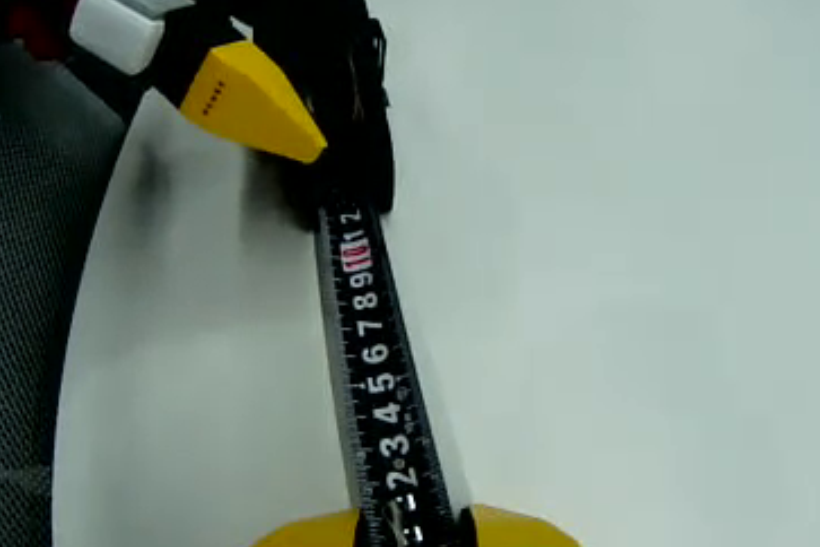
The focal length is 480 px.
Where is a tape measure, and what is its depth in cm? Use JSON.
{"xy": [394, 466], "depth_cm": 12.4}
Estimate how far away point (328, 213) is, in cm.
18.0
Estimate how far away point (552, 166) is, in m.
0.209
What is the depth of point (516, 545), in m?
0.085
